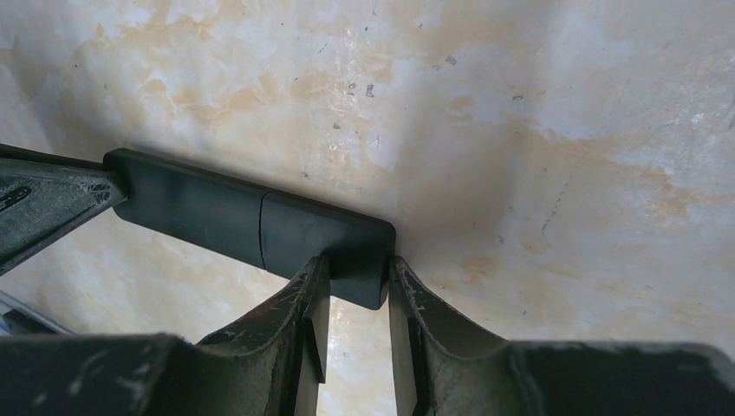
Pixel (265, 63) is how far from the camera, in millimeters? Depth: 138 mm.
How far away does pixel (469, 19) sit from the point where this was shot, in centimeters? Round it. It's 10 cm away.
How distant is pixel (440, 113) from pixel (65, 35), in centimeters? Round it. That's roughly 19 cm.
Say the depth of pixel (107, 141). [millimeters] I'd estimate 200 mm.
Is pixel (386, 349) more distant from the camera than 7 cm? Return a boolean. true
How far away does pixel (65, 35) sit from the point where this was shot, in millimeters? About 179 mm from the camera.
